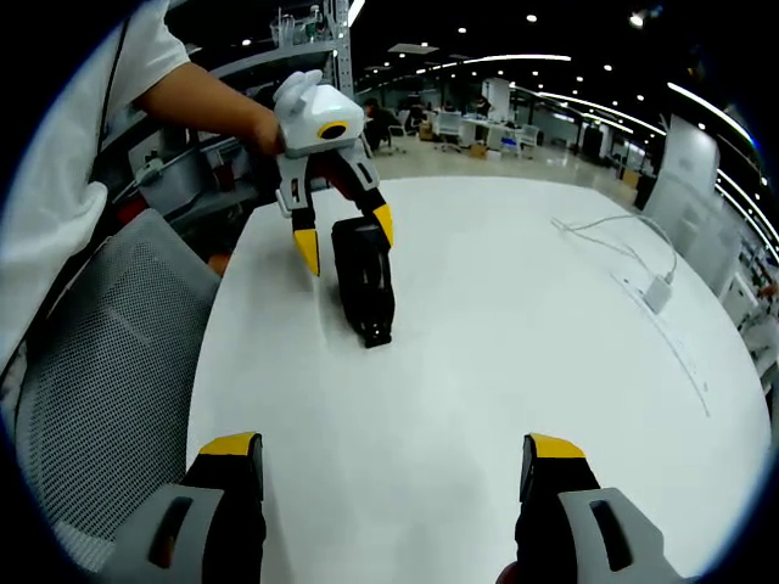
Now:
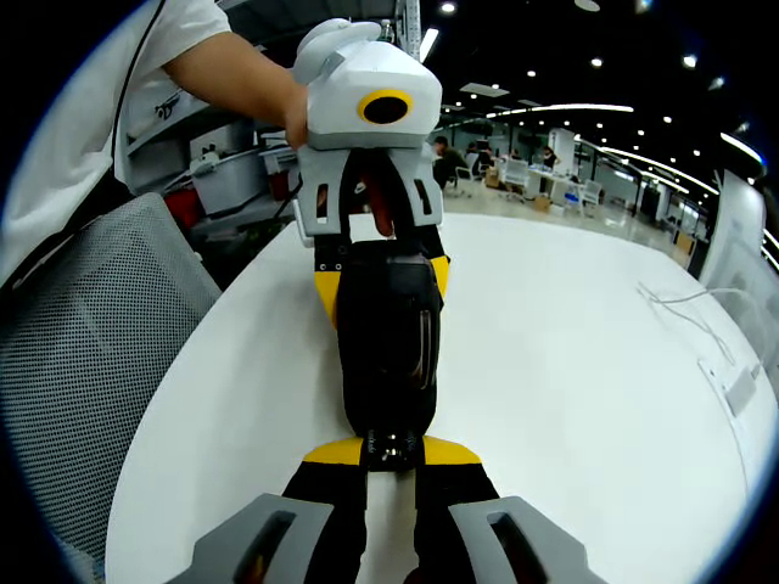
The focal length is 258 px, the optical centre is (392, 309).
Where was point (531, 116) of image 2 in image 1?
[463, 68]
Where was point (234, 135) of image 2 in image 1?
[166, 137]
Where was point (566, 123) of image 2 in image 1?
[500, 72]
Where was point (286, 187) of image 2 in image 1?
[232, 177]
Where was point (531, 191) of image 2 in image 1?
[466, 140]
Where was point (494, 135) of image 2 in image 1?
[425, 89]
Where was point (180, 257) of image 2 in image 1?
[184, 256]
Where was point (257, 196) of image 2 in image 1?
[202, 192]
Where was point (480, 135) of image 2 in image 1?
[410, 91]
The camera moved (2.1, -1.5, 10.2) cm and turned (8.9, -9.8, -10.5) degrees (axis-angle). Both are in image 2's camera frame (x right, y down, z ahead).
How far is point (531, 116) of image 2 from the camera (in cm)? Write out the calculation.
Same point in image 1: (463, 68)
Lens distortion: too large to triangulate
Estimated depth ≈ 372.9 cm
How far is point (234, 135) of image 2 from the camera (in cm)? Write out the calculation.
Same point in image 1: (166, 137)
Lens distortion: too large to triangulate
Estimated depth ≈ 187.3 cm
